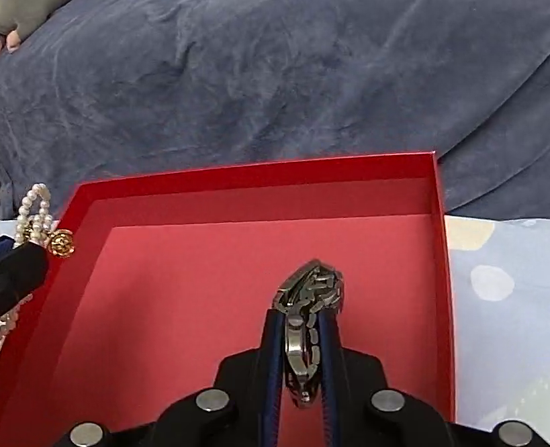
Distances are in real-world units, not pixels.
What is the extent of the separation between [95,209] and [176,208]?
6.9 centimetres

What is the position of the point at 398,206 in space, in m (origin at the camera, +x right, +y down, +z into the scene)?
(0.072, -0.010, 0.235)

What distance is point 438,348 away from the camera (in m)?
0.178

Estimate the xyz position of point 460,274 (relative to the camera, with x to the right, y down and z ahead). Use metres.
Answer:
(0.099, 0.028, 0.206)

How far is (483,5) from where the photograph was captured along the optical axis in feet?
1.578

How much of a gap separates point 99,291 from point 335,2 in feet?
1.715

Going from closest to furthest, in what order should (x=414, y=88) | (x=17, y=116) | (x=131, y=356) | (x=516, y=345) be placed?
(x=516, y=345), (x=131, y=356), (x=414, y=88), (x=17, y=116)

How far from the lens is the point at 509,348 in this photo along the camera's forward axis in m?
0.173

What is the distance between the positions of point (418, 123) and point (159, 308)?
51.8cm

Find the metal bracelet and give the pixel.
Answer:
[307, 307]

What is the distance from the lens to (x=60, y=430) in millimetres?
207

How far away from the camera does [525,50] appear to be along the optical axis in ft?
1.608

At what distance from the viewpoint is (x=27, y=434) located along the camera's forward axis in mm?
202

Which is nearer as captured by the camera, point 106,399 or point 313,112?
point 106,399

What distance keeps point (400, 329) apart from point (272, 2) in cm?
56.4

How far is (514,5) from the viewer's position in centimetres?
46.4

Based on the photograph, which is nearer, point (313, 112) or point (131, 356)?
point (131, 356)

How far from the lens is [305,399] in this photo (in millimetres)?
118
